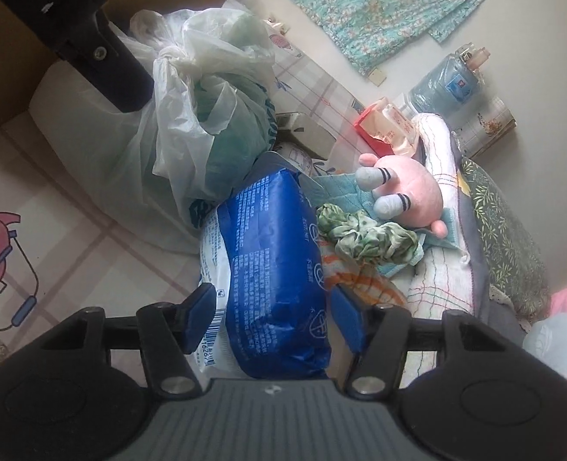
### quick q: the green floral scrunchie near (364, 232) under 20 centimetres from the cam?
no

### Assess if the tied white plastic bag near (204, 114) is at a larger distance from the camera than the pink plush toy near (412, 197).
no

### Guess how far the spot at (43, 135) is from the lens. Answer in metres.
Around 0.207 metres.

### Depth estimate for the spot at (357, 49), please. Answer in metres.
Approximately 1.757 metres.

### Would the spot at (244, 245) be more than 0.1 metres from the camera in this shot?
yes

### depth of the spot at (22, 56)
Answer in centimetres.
It's about 14.8 centimetres away.

